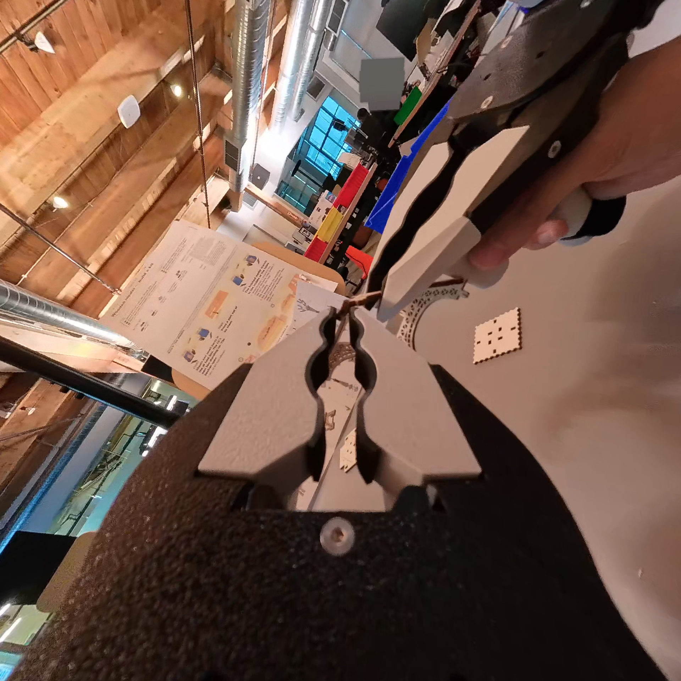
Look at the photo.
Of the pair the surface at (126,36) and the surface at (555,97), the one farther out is the surface at (126,36).
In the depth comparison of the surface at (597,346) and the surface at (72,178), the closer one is the surface at (597,346).
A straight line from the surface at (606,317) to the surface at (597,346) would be 0.02 metres long.
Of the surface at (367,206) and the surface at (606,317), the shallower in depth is the surface at (606,317).
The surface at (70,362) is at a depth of 3.96 metres.
